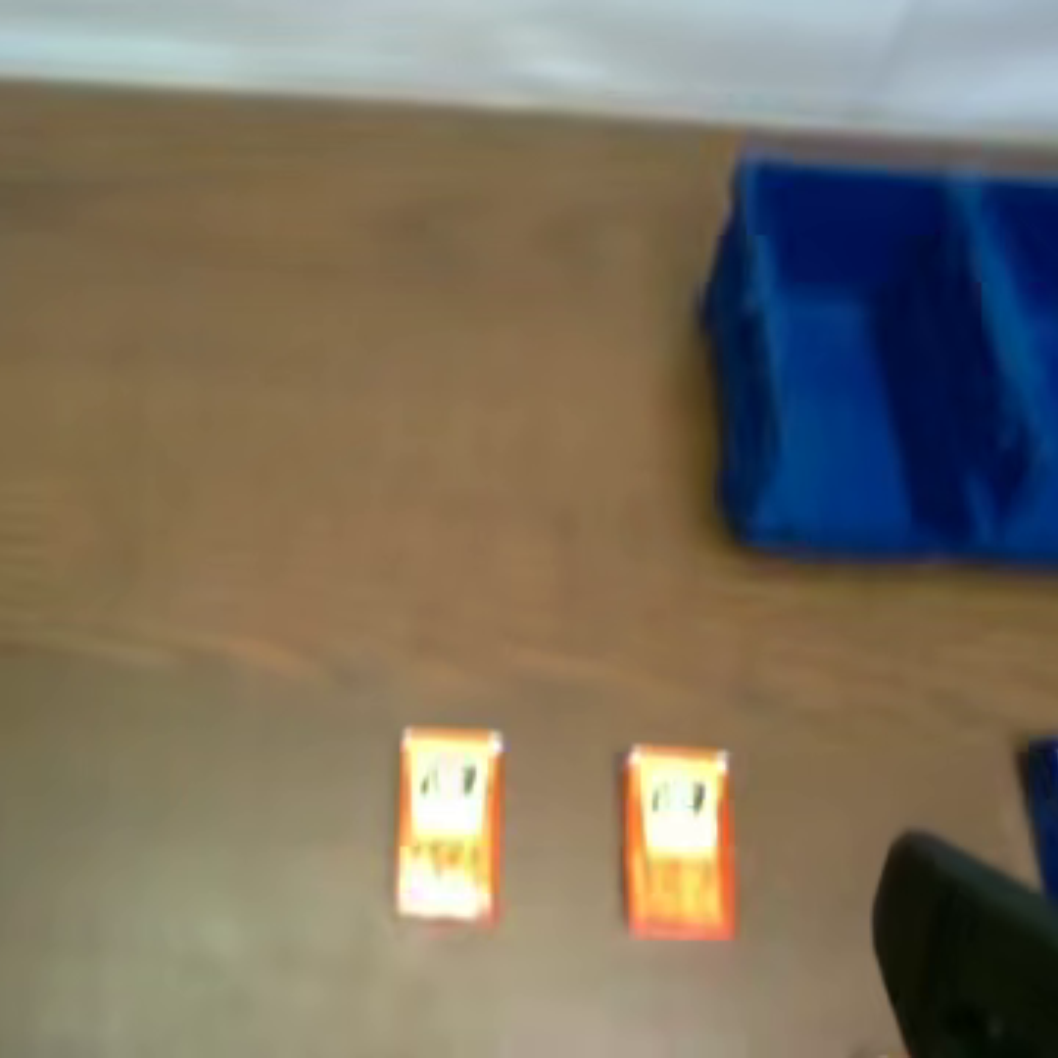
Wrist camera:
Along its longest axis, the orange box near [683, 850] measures 0.066 m.
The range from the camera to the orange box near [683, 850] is 0.349 m.
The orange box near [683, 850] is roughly 0.040 m across.
